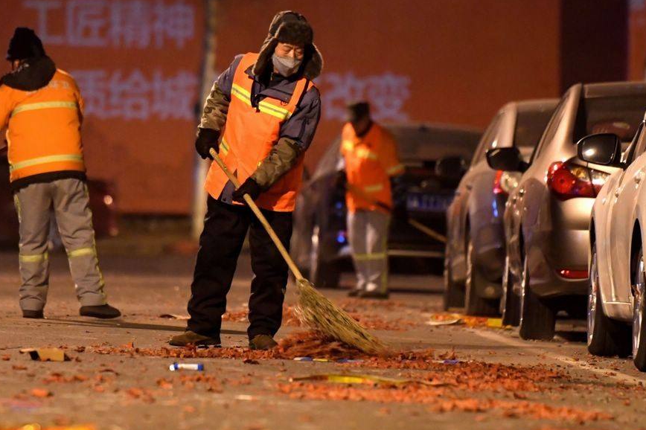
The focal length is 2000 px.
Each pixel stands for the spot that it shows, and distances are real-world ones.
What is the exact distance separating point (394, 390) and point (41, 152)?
502 centimetres

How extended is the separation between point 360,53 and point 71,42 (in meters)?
4.72

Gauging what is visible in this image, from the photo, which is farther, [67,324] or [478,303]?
[478,303]

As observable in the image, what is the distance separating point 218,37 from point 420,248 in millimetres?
14868

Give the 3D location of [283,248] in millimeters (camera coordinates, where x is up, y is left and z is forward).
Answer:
(-183, 211, 10829)

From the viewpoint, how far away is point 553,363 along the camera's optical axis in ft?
35.5

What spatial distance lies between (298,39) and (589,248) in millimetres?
2433

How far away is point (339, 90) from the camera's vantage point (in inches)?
1290

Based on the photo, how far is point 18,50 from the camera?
509 inches

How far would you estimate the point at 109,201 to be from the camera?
27.3 metres

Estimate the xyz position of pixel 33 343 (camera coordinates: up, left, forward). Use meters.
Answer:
(-0.69, 1.56, 10.74)

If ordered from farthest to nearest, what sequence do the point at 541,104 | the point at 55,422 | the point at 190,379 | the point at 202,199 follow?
the point at 202,199, the point at 541,104, the point at 190,379, the point at 55,422

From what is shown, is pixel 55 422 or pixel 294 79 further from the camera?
pixel 294 79

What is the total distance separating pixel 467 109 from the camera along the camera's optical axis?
33308 millimetres

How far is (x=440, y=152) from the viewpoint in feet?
63.6

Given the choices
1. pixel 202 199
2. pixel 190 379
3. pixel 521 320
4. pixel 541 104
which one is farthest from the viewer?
pixel 202 199

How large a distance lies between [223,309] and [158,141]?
72.2 feet

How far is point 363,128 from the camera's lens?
1781 cm

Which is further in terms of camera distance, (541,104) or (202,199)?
(202,199)

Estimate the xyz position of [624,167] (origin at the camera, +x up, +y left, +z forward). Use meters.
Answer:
(0.26, -1.64, 10.97)

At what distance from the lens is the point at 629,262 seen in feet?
33.8

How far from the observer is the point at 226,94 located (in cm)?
1106

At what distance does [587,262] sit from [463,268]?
3.86 m
